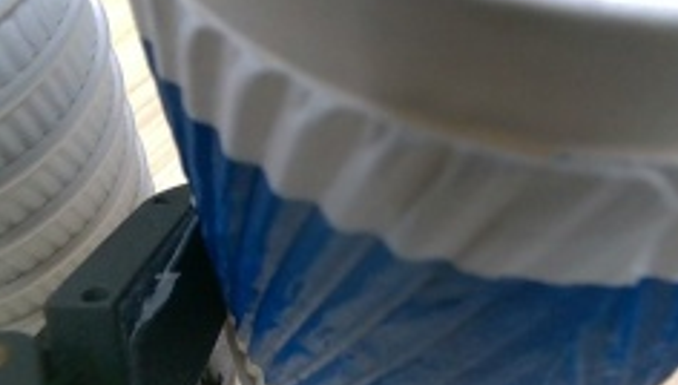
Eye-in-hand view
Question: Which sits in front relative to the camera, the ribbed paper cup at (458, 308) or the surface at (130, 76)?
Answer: the ribbed paper cup at (458, 308)

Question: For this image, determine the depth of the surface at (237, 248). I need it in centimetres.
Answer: 6.7 cm

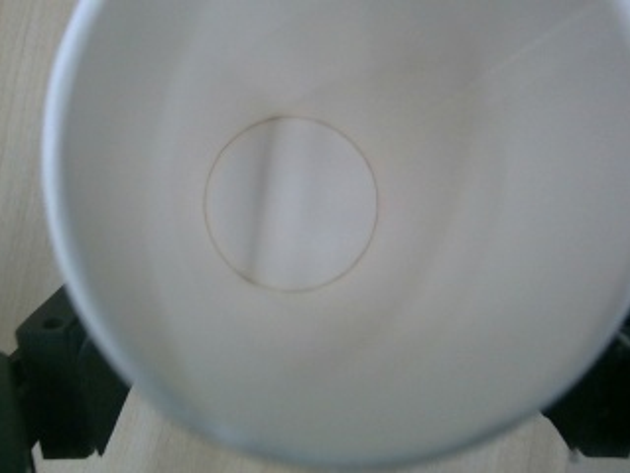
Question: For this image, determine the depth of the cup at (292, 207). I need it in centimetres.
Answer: 14.3 cm

